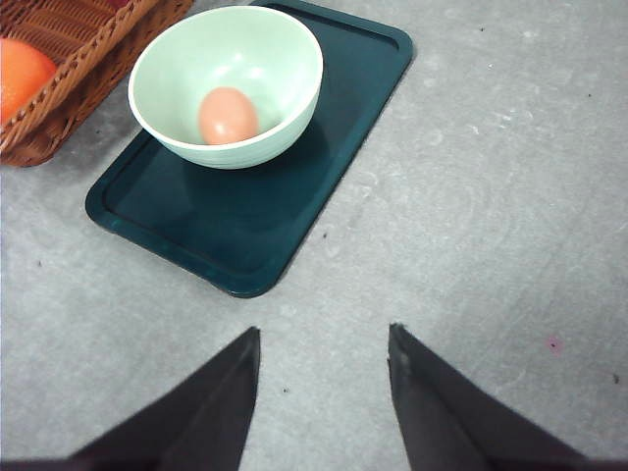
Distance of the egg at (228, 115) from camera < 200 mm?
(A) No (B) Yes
A
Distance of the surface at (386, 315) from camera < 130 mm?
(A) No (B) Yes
A
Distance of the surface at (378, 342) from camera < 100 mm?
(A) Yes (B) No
B
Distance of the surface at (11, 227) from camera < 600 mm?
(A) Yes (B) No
A
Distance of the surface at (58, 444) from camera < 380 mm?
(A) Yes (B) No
A
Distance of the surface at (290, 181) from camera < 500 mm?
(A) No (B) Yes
B
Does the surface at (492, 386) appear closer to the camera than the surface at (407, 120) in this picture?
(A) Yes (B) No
A
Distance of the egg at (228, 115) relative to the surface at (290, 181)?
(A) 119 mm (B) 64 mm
B
